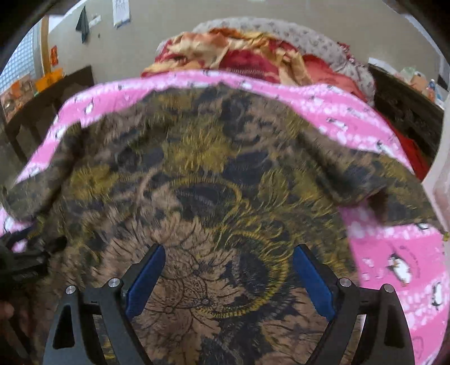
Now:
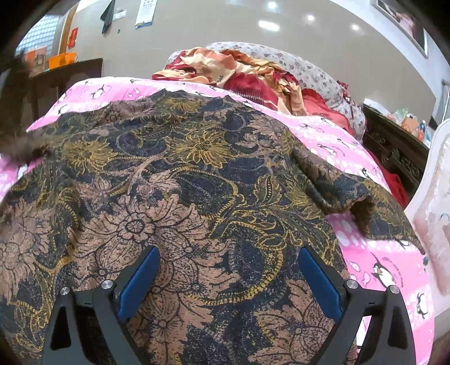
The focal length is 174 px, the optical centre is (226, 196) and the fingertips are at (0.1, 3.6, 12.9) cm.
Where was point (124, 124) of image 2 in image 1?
[120, 138]
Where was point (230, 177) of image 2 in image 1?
[232, 181]
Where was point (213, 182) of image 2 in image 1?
[215, 189]
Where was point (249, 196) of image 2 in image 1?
[253, 201]
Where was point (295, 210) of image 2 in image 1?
[303, 208]
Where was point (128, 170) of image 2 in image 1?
[131, 192]
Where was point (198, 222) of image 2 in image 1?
[203, 236]
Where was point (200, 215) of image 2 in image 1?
[204, 228]
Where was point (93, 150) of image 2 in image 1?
[96, 178]
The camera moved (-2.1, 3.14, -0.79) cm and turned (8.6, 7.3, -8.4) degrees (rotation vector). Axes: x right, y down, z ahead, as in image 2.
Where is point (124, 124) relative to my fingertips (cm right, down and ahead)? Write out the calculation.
Same point in image 1: (120, 138)
Lens distortion: too large to triangulate
Depth ≈ 22.6 cm
Right of the camera ≈ -16.4 cm
Down from the camera ≈ -11.6 cm
Offset = (right, down, depth) − fingertips = (-16.4, -11.6, 22.6) − (0.1, 3.6, 12.9) = (-16.5, -15.2, 9.7) cm
Between the fingers? no
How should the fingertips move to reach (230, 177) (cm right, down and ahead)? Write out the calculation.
Same point in image 1: (232, 181)
Lens distortion: small
Without the rotation = (232, 181) rotated by (-8.6, -7.3, 8.4) degrees = (210, 207)
Shift in y = 207 − 177 = 30 px
Pixels from centre = 207 − 196 = 11 px
Depth = (focal length × move down − pixels from centre × move ahead) / shift = (174 × 3.14 − 11 × (-0.79)) / 30 = (546.36 − (-8.69)) / 30 = 555.05 / 30 = 18.5 cm
Right of the camera = (x − centre x) × depth / focal length = (230 − 226) × 18.5 / 174 = 0.4 cm
Down from the camera = (y − centre y) × depth / focal length = (177 − 196) × 18.5 / 174 = -2.0 cm
Offset = (right, down, depth) − fingertips = (0.4, -2.0, 18.5) − (0.1, 3.6, 12.9) = (0.3, -5.6, 5.6) cm
Between the fingers? no
